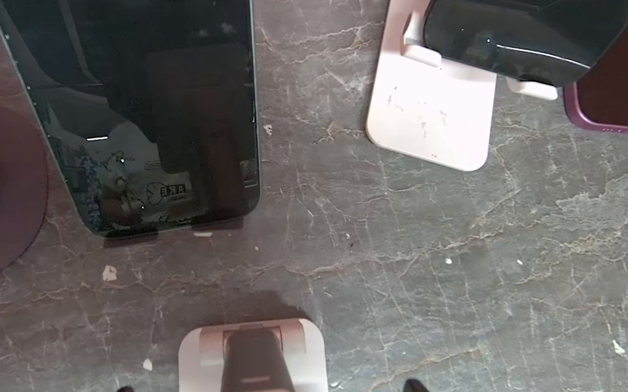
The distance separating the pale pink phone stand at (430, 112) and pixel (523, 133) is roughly 58 mm.
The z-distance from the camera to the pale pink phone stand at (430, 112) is 210 mm.
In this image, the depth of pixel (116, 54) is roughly 104 mm.
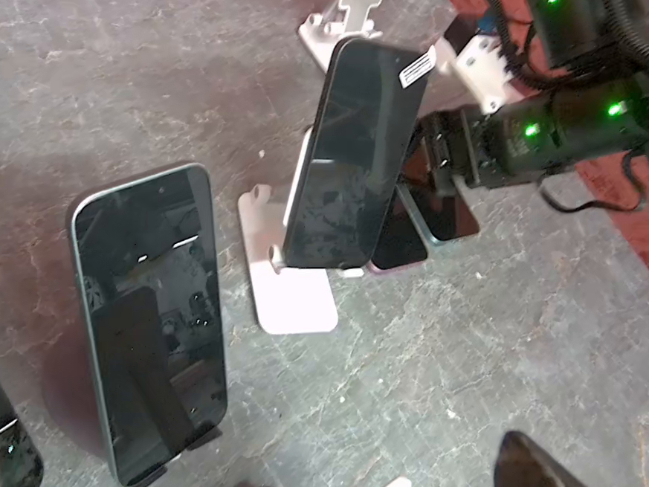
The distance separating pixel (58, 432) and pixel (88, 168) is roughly 172 mm.
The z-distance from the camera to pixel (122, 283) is 214 mm.
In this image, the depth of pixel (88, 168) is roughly 351 mm.
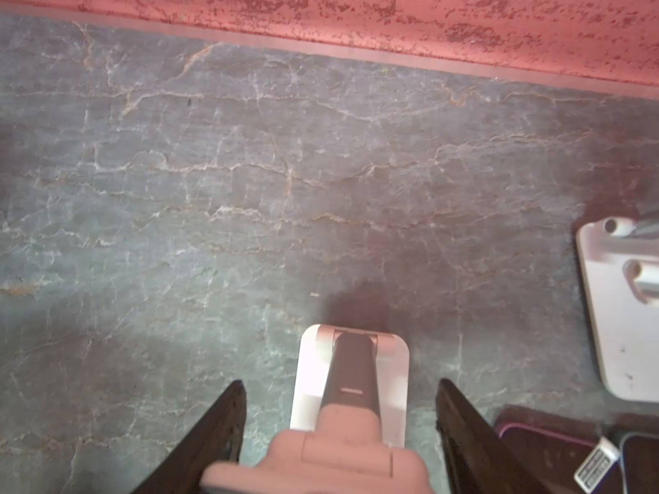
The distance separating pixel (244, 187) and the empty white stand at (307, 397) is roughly 155 mm.
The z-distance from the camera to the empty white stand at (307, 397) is 167 mm.
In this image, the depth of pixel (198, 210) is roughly 228 mm.
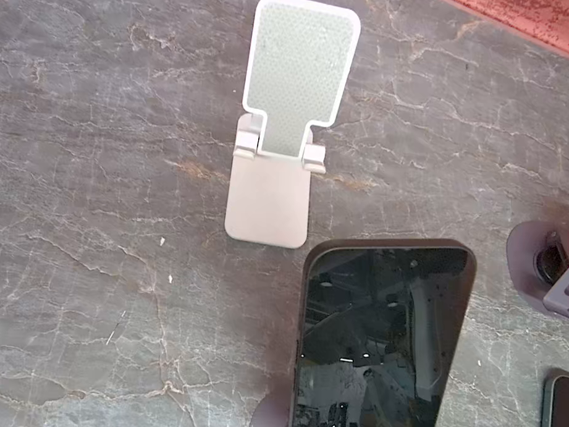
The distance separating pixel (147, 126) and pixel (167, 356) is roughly 181 mm.
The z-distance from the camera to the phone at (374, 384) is 184 mm.
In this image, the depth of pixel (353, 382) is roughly 181 mm.
